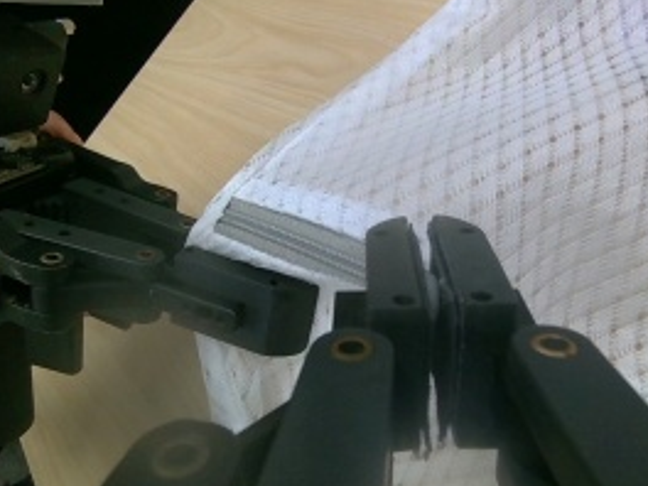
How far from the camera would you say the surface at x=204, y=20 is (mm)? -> Depth: 380 mm.
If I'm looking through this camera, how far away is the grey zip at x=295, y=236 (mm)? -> About 129 mm.
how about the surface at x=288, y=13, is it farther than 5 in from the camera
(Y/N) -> Y
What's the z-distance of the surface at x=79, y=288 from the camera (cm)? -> Roughly 12.0 cm from the viewpoint.
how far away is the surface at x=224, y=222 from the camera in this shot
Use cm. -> Approximately 13.3 cm.
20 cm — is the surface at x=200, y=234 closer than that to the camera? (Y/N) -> Y
